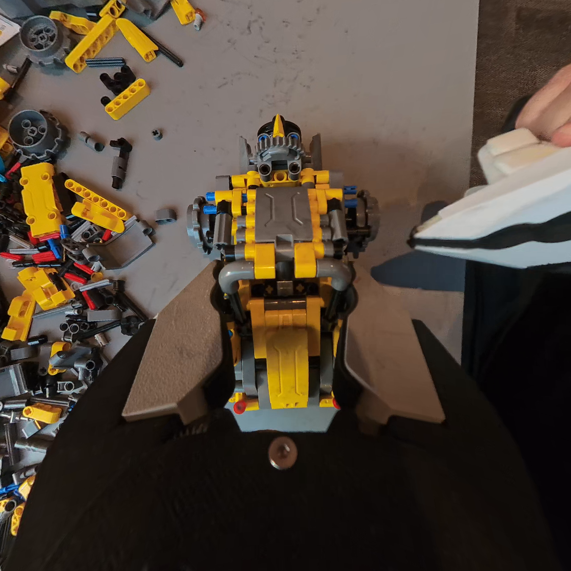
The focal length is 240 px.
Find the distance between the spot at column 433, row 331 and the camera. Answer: It's about 18.5 centimetres away.
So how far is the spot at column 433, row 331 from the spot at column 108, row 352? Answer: About 25.2 centimetres apart.
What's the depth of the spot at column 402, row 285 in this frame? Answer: It's 18.8 centimetres away.
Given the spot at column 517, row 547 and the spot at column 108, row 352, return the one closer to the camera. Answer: Looks like the spot at column 517, row 547.
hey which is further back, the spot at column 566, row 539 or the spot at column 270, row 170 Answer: The spot at column 566, row 539 is the farther one.
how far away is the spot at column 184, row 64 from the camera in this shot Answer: Close to 20.2 centimetres.
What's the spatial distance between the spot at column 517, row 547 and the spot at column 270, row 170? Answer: About 14.6 centimetres, straight-line.
